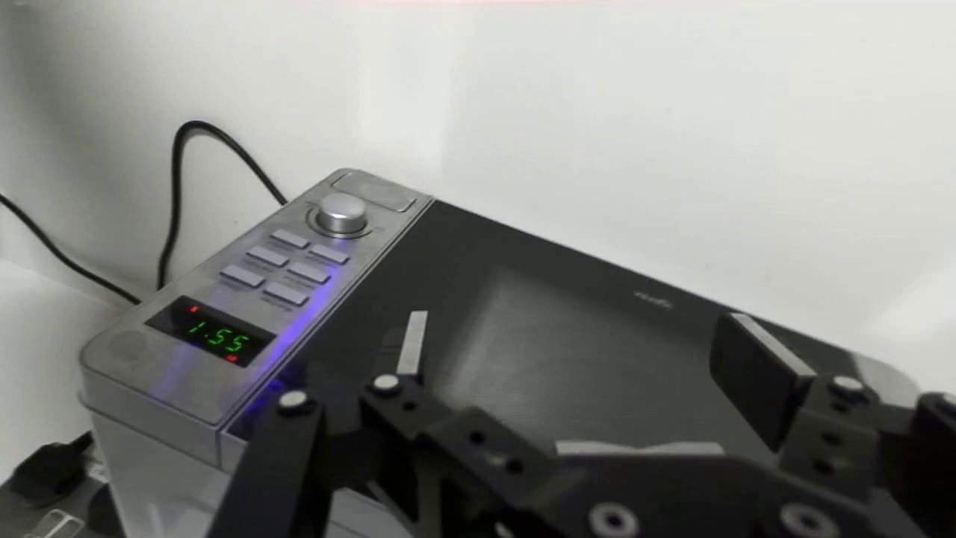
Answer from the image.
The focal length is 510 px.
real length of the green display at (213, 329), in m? approximately 0.053 m
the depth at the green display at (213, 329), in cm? approximately 24.9 cm
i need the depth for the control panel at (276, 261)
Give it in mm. approximately 298 mm
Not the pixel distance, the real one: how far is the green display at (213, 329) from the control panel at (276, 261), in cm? approximately 6.0 cm
